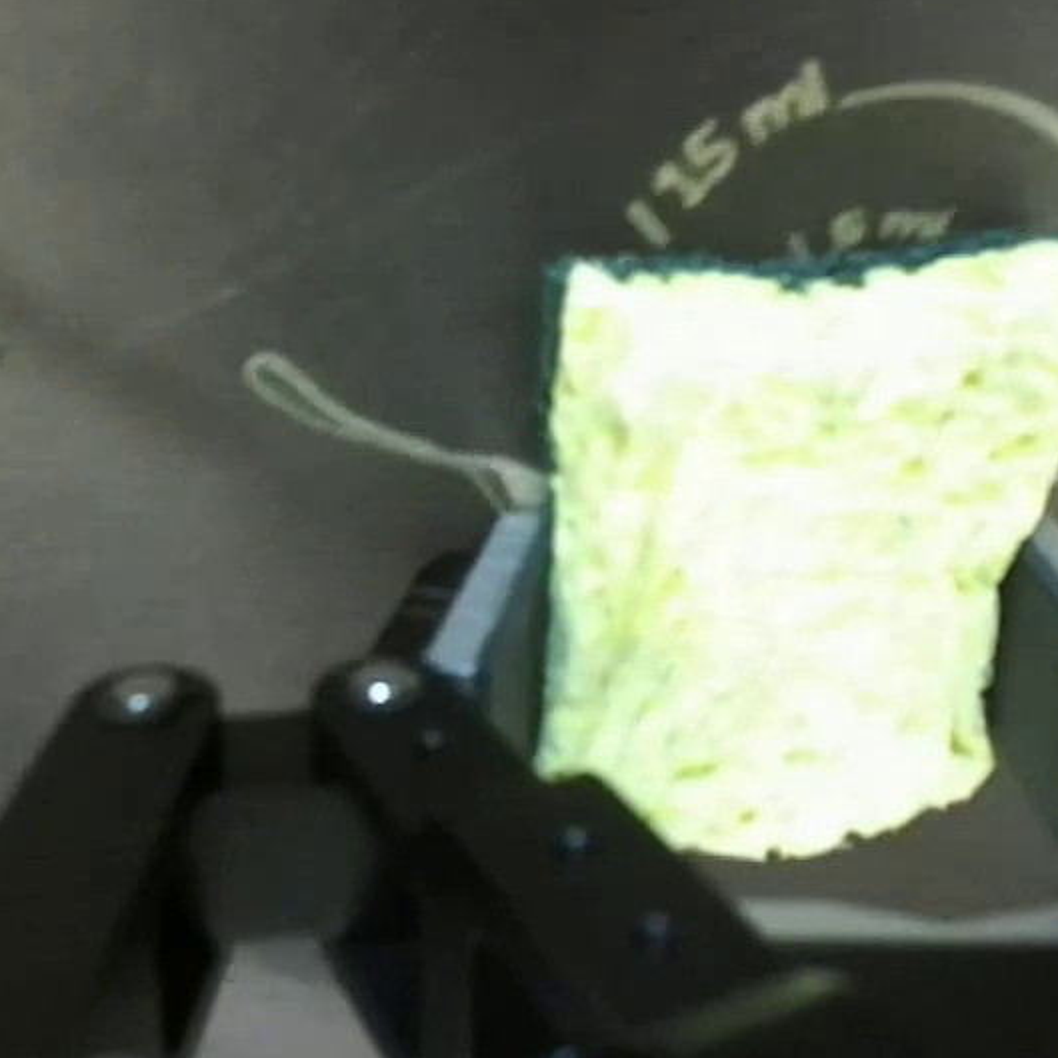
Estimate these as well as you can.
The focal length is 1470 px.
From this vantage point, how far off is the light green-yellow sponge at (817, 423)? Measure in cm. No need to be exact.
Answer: About 14 cm.
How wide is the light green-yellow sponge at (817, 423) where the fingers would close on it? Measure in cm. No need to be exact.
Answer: 5 cm
